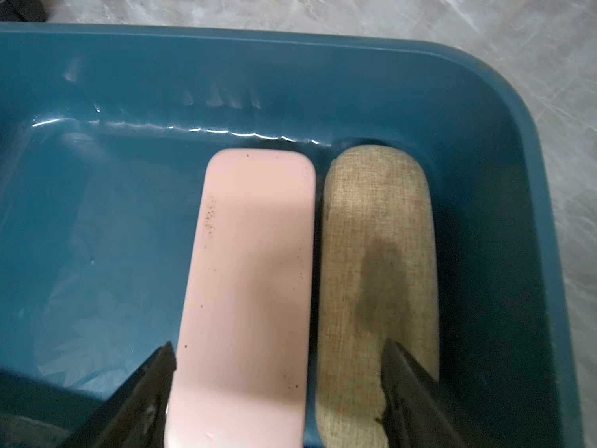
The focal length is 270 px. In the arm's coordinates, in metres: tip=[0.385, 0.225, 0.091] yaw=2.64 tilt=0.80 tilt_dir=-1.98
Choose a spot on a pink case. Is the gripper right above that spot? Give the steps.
Pink case: at (239, 379)
Going straight down, the gripper lands at: (280, 346)
Error right in the image: about -0.020 m
Error up in the image: about -0.015 m
Image right, in the arm's axes = (cos(yaw), sin(yaw)) = (cos(2.64), sin(2.64)) = (-0.877, 0.481)
Image up, in the arm's axes = (-sin(yaw), cos(yaw)) = (-0.481, -0.877)
Move = error right * image right + error up * image up = -0.020 * (-0.877, 0.481) + (-0.015) * (-0.481, -0.877) = (0.025, 0.004) m
Target = tip + move = (0.385, 0.225) + (0.025, 0.004) = (0.410, 0.229) m
Length of the move = sqrt(0.025^2 + 0.004^2) = 0.025 m
Lined up (within 0.02 m)? 0.025 >= 0.02, so no
